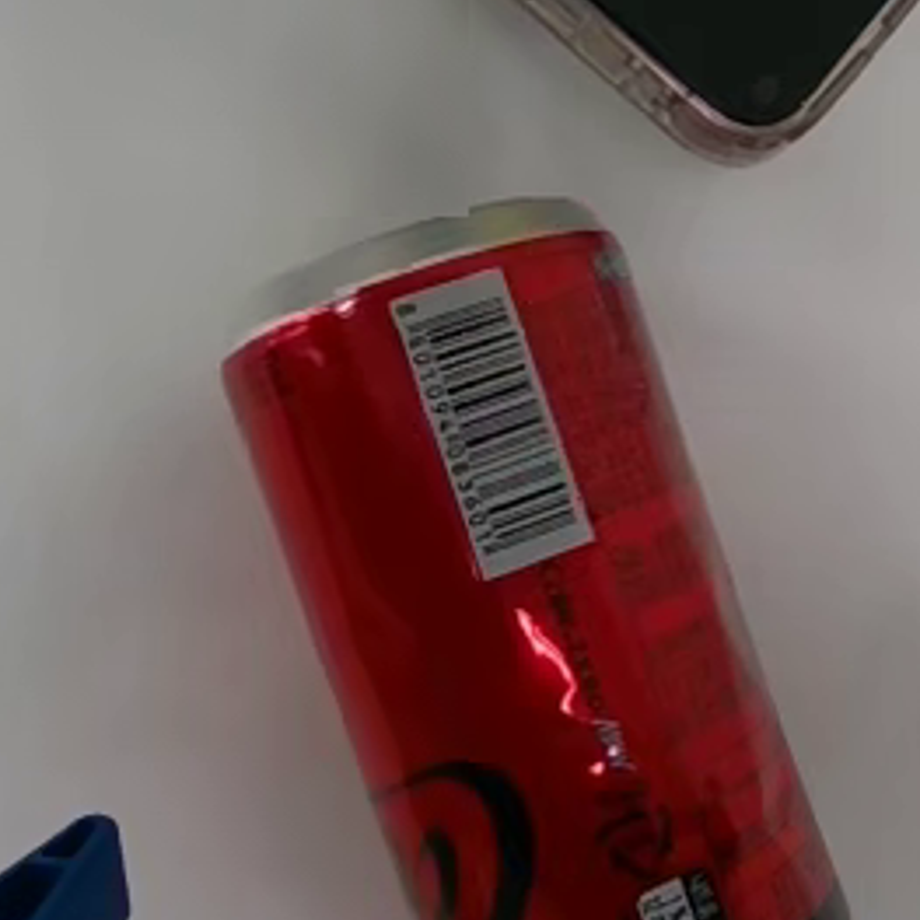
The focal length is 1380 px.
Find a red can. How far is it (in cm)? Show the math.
Location: (540, 669)
Endpoints: (355, 748), (737, 612)
Apparent size = sqrt((737 - 355)^2 + (748 - 612)^2) = 405 px
Actual size ≈ 4.8 cm
Depth = focal length * actual size / apparent size = 1380 * 4.8 / 405 = 16.4 cm
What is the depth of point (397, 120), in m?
0.20
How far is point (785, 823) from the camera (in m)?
0.16
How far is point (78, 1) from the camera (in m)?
0.19
